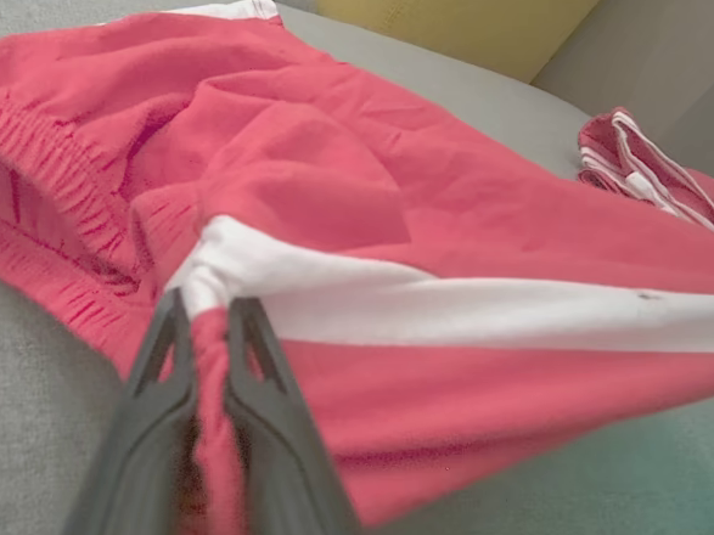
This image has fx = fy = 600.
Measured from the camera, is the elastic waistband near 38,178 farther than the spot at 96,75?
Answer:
No
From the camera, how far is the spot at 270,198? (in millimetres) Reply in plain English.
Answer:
The range from the camera to the spot at 270,198 is 122 millimetres.
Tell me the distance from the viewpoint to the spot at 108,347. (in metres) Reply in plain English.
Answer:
The camera is separated from the spot at 108,347 by 0.147 metres.
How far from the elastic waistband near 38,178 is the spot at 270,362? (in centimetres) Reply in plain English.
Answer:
The distance from the spot at 270,362 to the elastic waistband near 38,178 is 9.7 centimetres.
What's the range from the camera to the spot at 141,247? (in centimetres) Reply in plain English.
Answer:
The distance between the lens and the spot at 141,247 is 14.9 centimetres.
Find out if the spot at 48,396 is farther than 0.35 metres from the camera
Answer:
No
